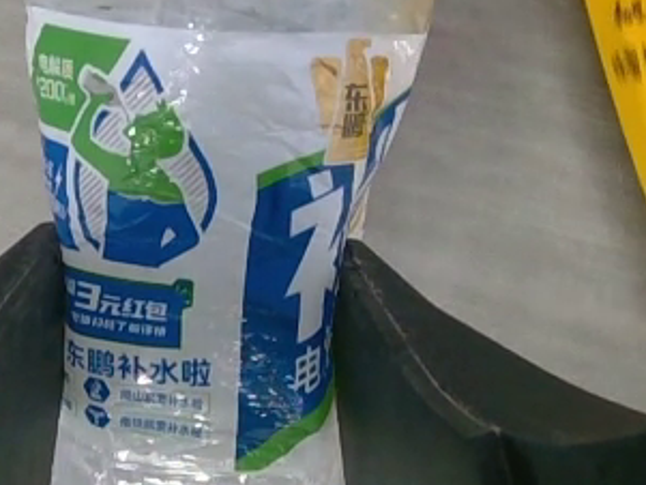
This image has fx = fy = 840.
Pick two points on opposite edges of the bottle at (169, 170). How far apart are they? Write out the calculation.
True size ≈ 5.1 cm
Edges: (46, 170), (374, 170)
Apparent size = 374 − 46 = 328 px
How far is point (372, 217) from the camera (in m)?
0.22
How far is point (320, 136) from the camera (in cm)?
12.2
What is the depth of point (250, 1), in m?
0.12
